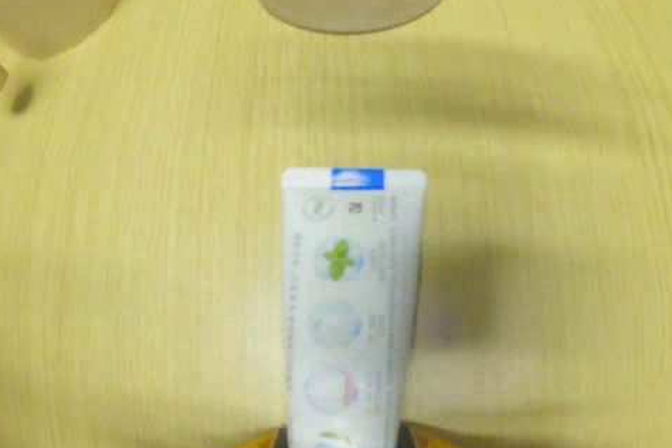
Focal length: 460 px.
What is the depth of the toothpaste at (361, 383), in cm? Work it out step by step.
Real span: about 3.0 cm
Endpoints: (287, 383), (403, 383)
Apparent span = 403 - 287 = 116 px
Distance = focal length * real span / apparent span = 460 * 3.0 / 116 = 11.9 cm
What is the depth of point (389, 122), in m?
0.163
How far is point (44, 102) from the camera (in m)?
0.178
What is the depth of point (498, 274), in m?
0.147
